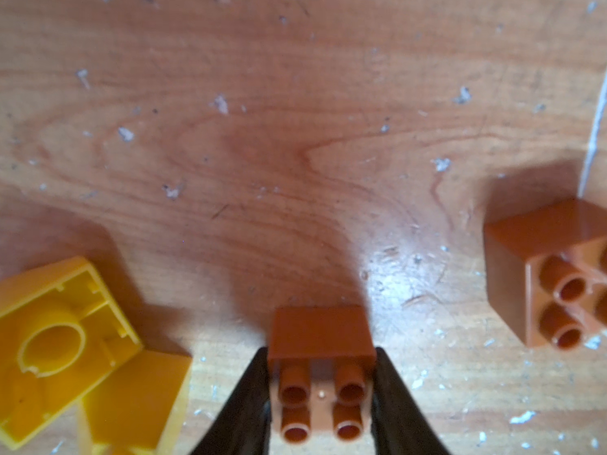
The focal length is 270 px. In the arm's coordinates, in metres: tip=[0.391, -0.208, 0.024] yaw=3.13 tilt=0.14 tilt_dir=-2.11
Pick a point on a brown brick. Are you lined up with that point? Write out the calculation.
Brown brick: at (318, 332)
Where the gripper would land: (316, 359)
Offset right in the picture ≈ 0.000 m
Offset up in the picture ≈ 0.015 m
Picture right, in the arm's axes = (cos(yaw), sin(yaw)) = (cos(3.13), sin(3.13)) = (-1.000, 0.012)
Picture up, in the arm's axes = (-sin(yaw), cos(yaw)) = (-0.012, -1.000)
Move = offset right * picture right + offset up * picture up = 0.000 * (-1.000, 0.012) + 0.015 * (-0.012, -1.000) = (0.000, -0.015) m
Target = tip + move = (0.391, -0.208) + (0.000, -0.015) = (0.391, -0.223) m
Length of the move = sqrt(0.000^2 + (-0.015)^2) = 0.015 m
Lined up (within 0.02 m)? 0.015 < 0.02, so yes
